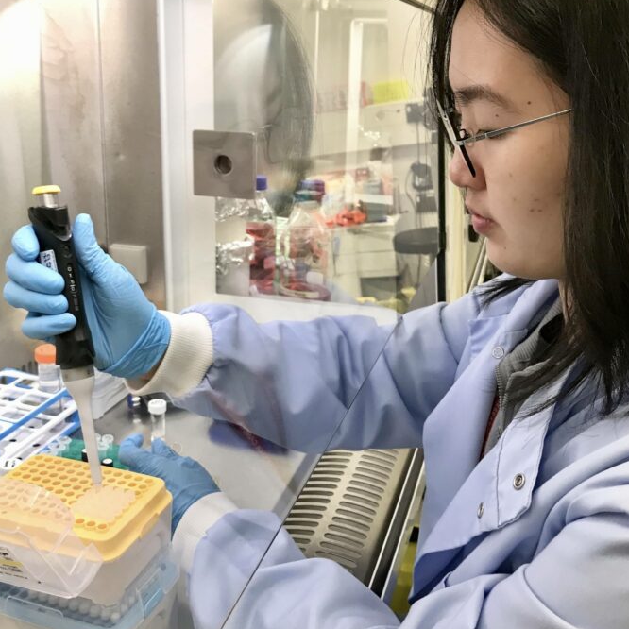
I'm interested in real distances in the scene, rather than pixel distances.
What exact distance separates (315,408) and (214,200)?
18.6 inches

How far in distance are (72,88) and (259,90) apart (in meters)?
0.37

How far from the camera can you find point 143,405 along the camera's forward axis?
4.08 ft

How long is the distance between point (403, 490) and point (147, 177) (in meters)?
0.83

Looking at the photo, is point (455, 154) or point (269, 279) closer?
point (455, 154)

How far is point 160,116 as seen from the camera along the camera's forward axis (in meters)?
1.37

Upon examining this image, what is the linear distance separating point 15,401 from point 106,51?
683mm

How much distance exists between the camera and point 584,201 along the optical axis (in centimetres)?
78

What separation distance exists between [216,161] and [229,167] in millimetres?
33

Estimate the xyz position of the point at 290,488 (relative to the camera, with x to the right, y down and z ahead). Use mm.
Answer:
(-36, 259, 1037)

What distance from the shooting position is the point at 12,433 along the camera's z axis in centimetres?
108

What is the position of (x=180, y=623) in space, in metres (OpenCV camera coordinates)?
(-0.15, 0.35, 0.80)

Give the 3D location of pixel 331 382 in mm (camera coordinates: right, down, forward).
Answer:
(31, 129, 1309)

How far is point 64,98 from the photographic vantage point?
1329 millimetres

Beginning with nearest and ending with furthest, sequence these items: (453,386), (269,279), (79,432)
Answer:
(79,432)
(453,386)
(269,279)

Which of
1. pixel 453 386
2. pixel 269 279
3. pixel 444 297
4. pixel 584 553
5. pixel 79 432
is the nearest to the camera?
pixel 584 553

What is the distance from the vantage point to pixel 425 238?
82.2 inches

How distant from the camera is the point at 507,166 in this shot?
0.84 metres

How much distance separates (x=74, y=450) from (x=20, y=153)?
635 millimetres

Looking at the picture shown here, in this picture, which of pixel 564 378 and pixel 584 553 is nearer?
pixel 584 553

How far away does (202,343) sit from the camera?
117cm

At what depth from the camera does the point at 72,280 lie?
2.84 ft

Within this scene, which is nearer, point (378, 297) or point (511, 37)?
point (511, 37)
